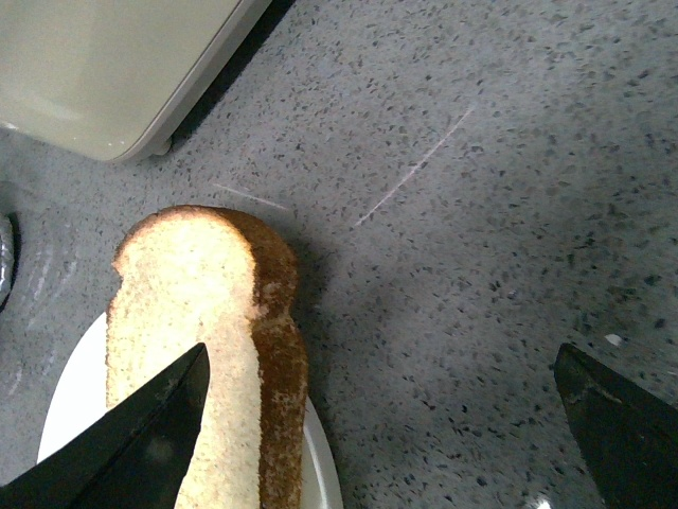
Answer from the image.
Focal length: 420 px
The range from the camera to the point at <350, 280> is 6.0 inches.
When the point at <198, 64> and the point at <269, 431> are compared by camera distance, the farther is the point at <198, 64>.
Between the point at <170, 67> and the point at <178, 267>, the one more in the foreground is the point at <178, 267>.
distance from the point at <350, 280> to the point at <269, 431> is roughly 2.3 inches
